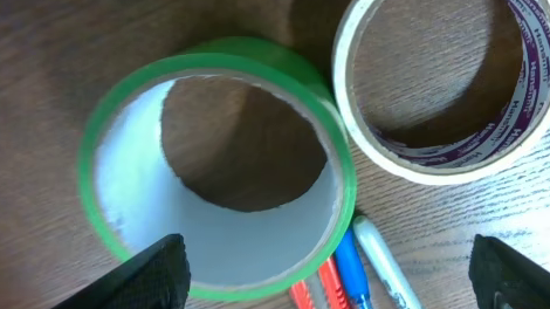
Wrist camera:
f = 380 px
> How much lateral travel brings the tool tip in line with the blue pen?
right 0.7 cm
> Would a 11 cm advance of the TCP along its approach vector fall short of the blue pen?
no
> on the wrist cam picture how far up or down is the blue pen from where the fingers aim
down 6.7 cm
